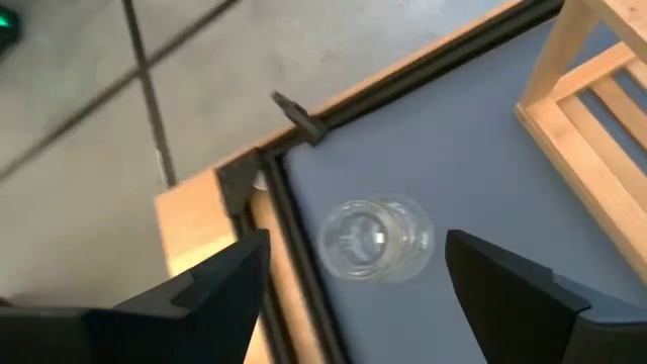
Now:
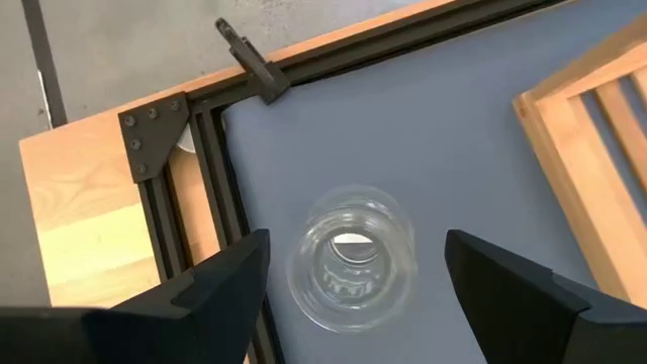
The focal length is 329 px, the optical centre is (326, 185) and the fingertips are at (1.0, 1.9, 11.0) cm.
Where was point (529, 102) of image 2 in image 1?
[523, 110]
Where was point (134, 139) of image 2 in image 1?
[226, 186]
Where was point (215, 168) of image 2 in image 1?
[281, 198]
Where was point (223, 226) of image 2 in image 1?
[292, 244]
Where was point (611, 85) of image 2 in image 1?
[602, 82]
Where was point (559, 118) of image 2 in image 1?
[550, 120]
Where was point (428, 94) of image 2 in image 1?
[440, 117]
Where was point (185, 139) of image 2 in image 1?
[258, 180]
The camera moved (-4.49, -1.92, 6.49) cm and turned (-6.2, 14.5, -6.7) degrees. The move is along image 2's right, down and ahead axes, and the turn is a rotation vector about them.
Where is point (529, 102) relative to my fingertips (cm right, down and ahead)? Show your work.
In image 1: (523, 110)
Lens distortion: small
Corrected for the turn = (523, 110) rotated by (6.2, -14.5, 6.7) degrees = (435, 99)
Shift in x = 435 - 529 = -94 px
Pixels from centre = 435 - 326 = 109 px
Depth = (focal length * move right - pixels from centre * move ahead) / shift = (329 * (-4.49) - 109 * 6.49) / (-94) = (-1477.21 - 707.41) / (-94) = -2184.62 / (-94) = 23.2 cm
Right of the camera ~ 14.5 cm
Down from the camera ~ -6.0 cm
Offset = (right, down, depth) - fingertips = (14.5, -6.0, 23.2) - (1.0, 1.9, 11.0) = (13.5, -7.9, 12.2) cm
Between the fingers? no
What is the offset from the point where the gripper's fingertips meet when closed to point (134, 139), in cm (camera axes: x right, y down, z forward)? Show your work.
In image 1: (226, 186)
Lens distortion: small, but the point shifts too little to triangulate reliably
Estimated depth ~ 26.0 cm
Right of the camera = (x - centre x) * depth / focal length = (134 - 326) * 26.0 / 329 = -15.2 cm
Down from the camera = (y - centre y) * depth / focal length = (139 - 185) * 26.0 / 329 = -3.6 cm
Offset = (right, down, depth) - fingertips = (-15.2, -3.6, 26.0) - (1.0, 1.9, 11.0) = (-16.2, -5.5, 15.0) cm
Between the fingers? no
